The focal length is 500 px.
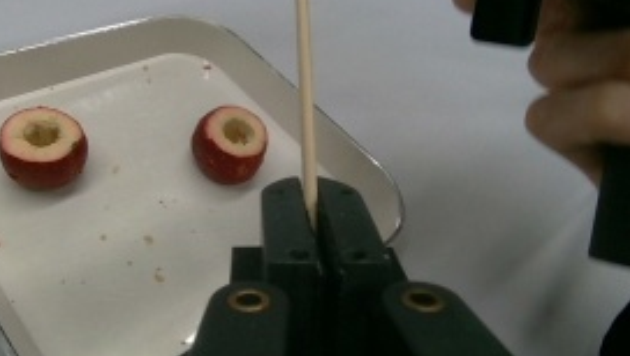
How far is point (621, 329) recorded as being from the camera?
8.28 inches

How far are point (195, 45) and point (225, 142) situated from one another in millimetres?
82

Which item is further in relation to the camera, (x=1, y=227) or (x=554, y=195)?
(x=554, y=195)

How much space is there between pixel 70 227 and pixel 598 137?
6.28 inches

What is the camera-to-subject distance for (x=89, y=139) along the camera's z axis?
0.191m

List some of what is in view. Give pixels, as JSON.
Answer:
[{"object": "thin wooden skewer", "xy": [304, 54]}]

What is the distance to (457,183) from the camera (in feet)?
0.835

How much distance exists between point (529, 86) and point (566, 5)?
0.638ft

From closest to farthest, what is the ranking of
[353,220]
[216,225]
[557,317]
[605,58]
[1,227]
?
[353,220] → [605,58] → [1,227] → [216,225] → [557,317]

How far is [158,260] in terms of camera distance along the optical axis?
16.8 centimetres

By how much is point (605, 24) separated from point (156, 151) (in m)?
0.156

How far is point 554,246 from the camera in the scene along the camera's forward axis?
24.7 cm

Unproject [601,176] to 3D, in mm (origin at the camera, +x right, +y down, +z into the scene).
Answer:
(78, 0, 149)

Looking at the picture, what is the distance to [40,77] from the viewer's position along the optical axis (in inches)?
7.82

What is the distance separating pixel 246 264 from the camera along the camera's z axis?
0.085 meters

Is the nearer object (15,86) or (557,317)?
(15,86)

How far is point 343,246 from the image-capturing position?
8.0cm

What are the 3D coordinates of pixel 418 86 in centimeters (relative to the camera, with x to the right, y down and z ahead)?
(5.8, -5.3, 30.3)
